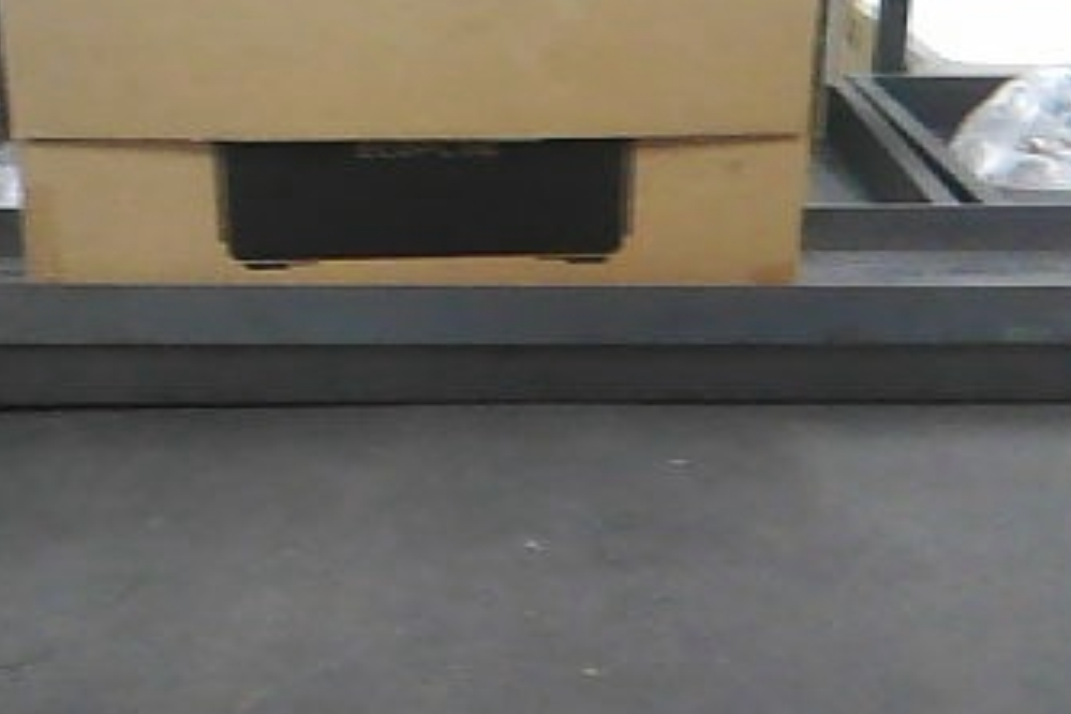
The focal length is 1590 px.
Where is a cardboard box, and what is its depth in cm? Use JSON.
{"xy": [397, 20], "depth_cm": 86.5}
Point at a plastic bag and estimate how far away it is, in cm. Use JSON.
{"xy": [1053, 127], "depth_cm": 166.1}
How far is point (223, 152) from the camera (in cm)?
89.1
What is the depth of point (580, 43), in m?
0.884
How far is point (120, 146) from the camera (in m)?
0.882
